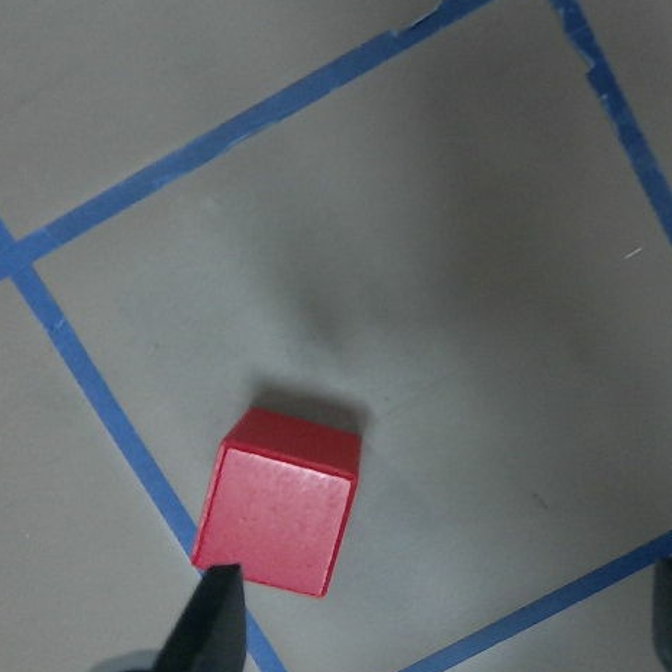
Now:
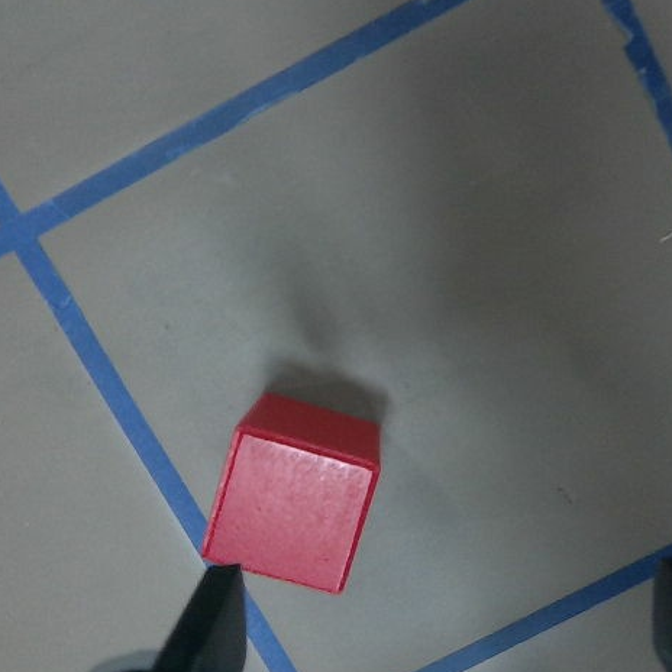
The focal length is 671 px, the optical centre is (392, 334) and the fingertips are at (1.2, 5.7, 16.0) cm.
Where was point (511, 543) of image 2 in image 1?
[489, 547]
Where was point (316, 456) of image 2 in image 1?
[298, 468]
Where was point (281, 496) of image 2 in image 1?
[265, 506]
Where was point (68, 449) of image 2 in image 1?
[65, 463]
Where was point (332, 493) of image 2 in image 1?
[313, 503]
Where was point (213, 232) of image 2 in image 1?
[199, 255]
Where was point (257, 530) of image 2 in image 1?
[243, 539]
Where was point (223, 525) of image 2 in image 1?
[211, 533]
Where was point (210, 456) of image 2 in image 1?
[200, 468]
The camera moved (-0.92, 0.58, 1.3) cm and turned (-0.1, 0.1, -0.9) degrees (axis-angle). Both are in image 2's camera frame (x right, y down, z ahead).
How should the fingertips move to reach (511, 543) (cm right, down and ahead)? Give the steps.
Same point in image 1: (489, 547)
Lens distortion: small
Corrected for the turn = (489, 547) rotated by (0.1, -0.1, 0.9) degrees = (484, 547)
Disparity in x = 484 - 511 = -27 px
Pixels from centre = 484 - 392 = 92 px
Depth = (focal length * move right - pixels from centre * move ahead) / disparity = (671 * (-0.92) - 92 * 1.3) / (-27) = (-617.32 - 119.6) / (-27) = -736.92 / (-27) = 27.3 cm
Right of the camera = (x - centre x) * depth / focal length = (511 - 392) * 27.3 / 671 = 4.8 cm
Down from the camera = (y - centre y) * depth / focal length = (543 - 334) * 27.3 / 671 = 8.5 cm
From the fingertips = (right, down, depth) - fingertips = (4.8, 8.5, 27.3) - (1.2, 5.7, 16.0) = (3.6, 2.8, 11.3) cm
Between the fingers? no
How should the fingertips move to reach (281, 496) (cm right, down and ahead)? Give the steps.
Same point in image 1: (265, 506)
Lens distortion: small
Corrected for the turn = (265, 506) rotated by (0.1, -0.1, 0.9) degrees = (261, 503)
Disparity in x = 261 - 281 = -20 px
Pixels from centre = 261 - 392 = -131 px
Depth = (focal length * move right - pixels from centre * move ahead) / disparity = (671 * (-0.92) - (-131) * 1.3) / (-20) = (-617.32 - (-170.3)) / (-20) = -447.02 / (-20) = 22.4 cm
Right of the camera = (x - centre x) * depth / focal length = (281 - 392) * 22.4 / 671 = -3.7 cm
Down from the camera = (y - centre y) * depth / focal length = (496 - 334) * 22.4 / 671 = 5.4 cm
From the fingertips = (right, down, depth) - fingertips = (-3.7, 5.4, 22.4) - (1.2, 5.7, 16.0) = (-4.9, -0.3, 6.4) cm
Between the fingers? no
